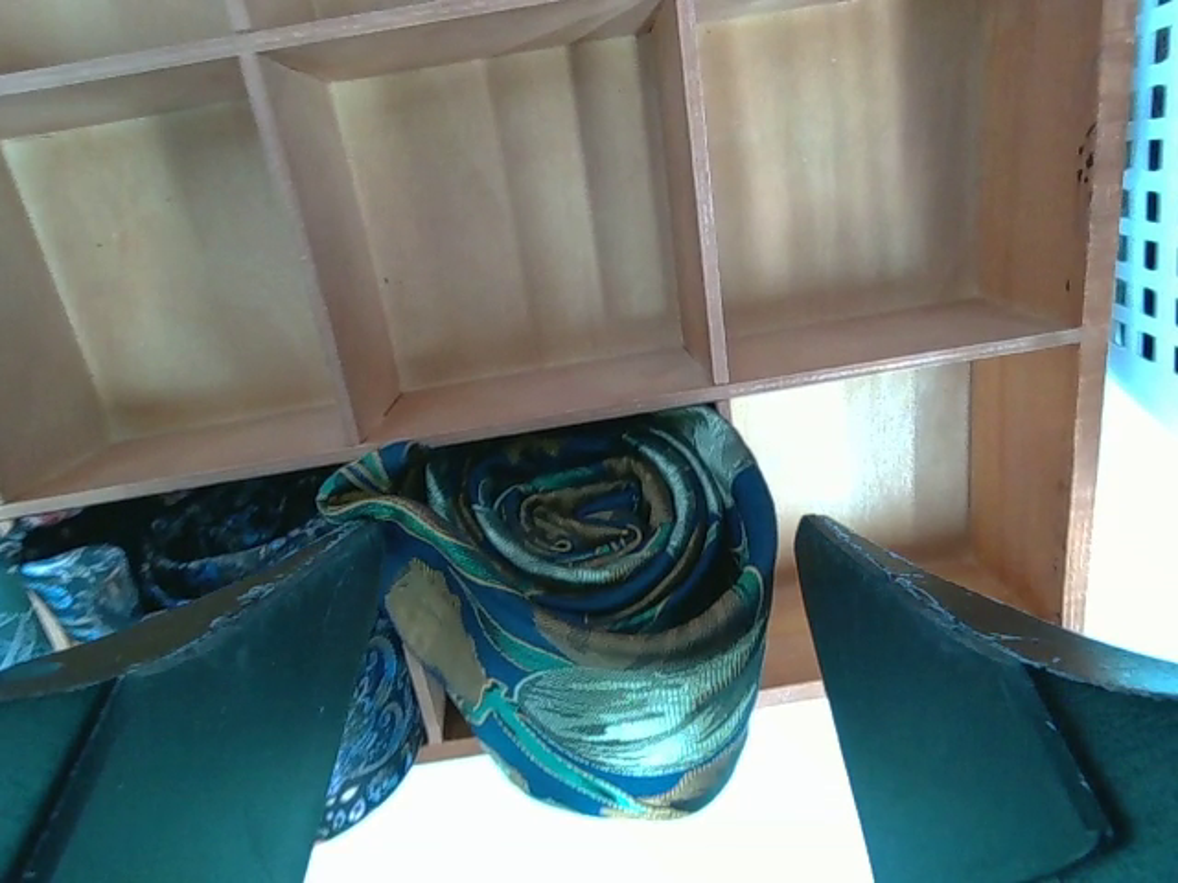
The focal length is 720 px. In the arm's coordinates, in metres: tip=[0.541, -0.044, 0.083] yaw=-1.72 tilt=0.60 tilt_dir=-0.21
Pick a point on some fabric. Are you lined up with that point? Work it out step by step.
Fabric: at (582, 589)
Where the gripper would land, going straight down: (584, 503)
Offset right in the picture ≈ -0.001 m
Offset up in the picture ≈ -0.009 m
Picture right, in the arm's axes = (cos(yaw), sin(yaw)) = (cos(-1.72), sin(-1.72)) = (-0.149, -0.989)
Picture up, in the arm's axes = (-sin(yaw), cos(yaw)) = (0.989, -0.149)
Move = offset right · picture right + offset up · picture up = -0.001 · (-0.149, -0.989) + (-0.009) · (0.989, -0.149) = (-0.009, 0.002) m
Goal = tip + move = (0.541, -0.044) + (-0.009, 0.002) = (0.532, -0.042) m
Length of the move = √((-0.009)² + 0.002²) = 0.009 m
Lined up (within 0.02 m)? 0.009 < 0.02, so yes
